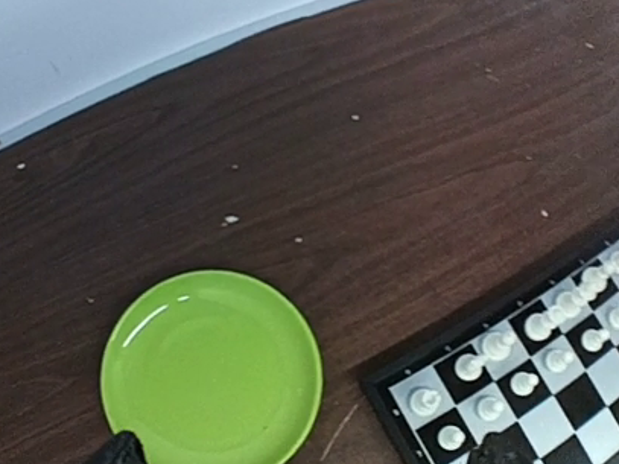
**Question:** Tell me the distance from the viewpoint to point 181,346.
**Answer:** ~13.6 inches

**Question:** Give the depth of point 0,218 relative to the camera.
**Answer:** ~15.8 inches

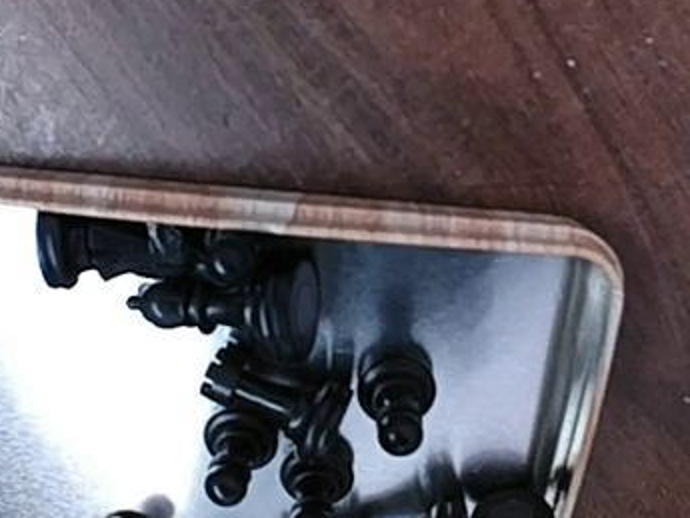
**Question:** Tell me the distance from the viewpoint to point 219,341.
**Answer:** ~5.4 inches

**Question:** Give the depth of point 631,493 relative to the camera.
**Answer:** ~5.8 inches

